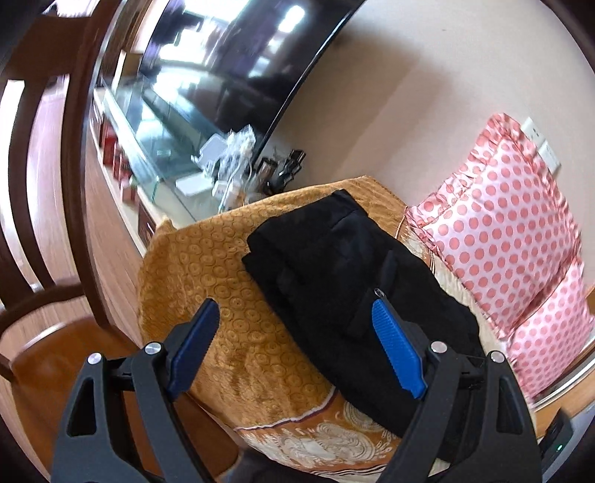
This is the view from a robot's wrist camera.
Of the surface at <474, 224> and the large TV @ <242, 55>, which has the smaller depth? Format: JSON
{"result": "surface at <474, 224>"}
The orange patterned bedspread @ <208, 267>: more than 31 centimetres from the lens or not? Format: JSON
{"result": false}
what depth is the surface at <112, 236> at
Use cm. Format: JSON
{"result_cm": 74.4}
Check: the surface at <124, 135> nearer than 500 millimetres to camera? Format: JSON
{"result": false}
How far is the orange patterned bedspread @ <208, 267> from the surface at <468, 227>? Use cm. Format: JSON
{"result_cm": 54.2}
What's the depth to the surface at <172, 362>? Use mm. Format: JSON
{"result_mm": 60}
